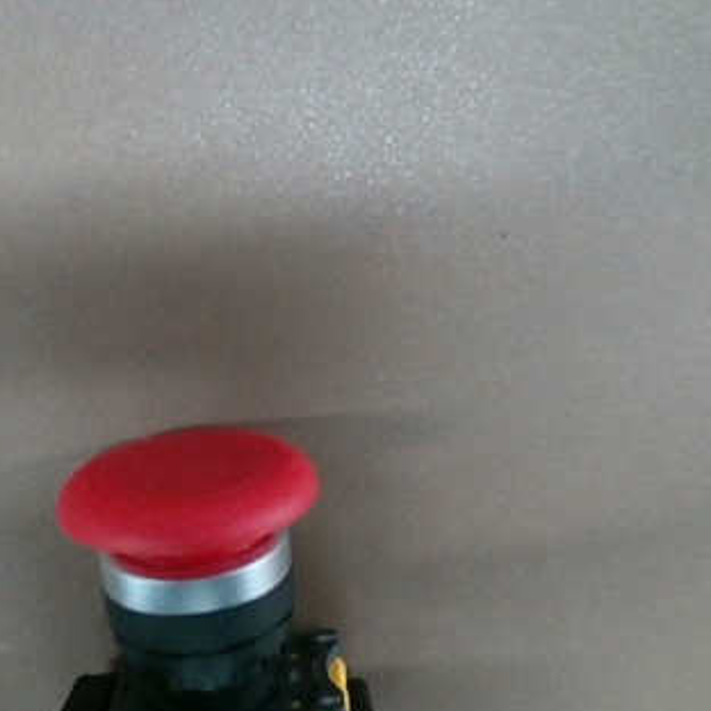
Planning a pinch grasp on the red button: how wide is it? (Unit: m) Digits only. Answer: 0.037
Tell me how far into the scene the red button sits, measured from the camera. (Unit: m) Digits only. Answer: 0.127
